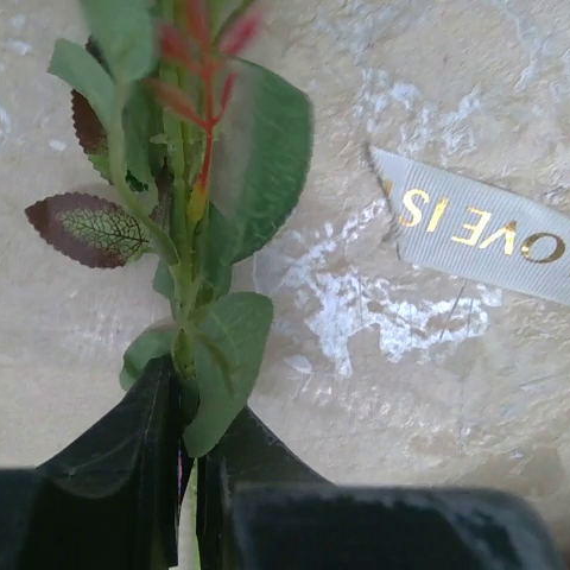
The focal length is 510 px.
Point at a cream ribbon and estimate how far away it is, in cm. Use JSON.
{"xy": [479, 234], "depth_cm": 13.5}
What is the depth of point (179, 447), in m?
0.102
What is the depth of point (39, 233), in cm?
14.0
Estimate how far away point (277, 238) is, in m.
0.139
